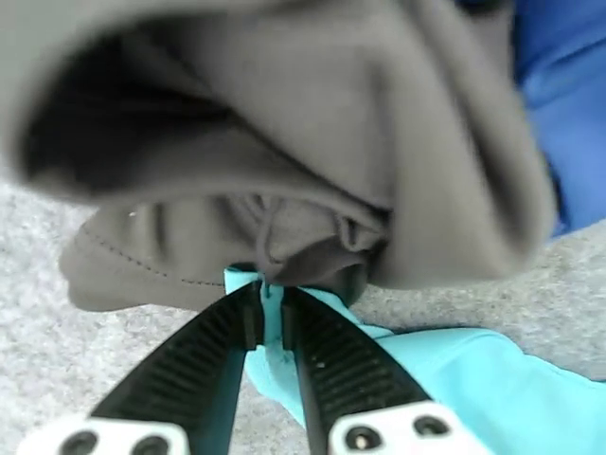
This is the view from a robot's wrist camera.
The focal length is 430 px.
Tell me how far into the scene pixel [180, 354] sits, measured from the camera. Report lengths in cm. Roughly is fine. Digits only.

9

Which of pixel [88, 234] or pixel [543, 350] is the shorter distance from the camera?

pixel [88, 234]

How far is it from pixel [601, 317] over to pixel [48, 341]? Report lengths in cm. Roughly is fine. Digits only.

20

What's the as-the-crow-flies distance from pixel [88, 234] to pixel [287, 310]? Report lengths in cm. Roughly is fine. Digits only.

6

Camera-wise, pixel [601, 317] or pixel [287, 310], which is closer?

pixel [287, 310]

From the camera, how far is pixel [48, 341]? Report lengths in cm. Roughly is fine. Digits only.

16

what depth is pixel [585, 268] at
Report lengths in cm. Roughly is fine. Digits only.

15

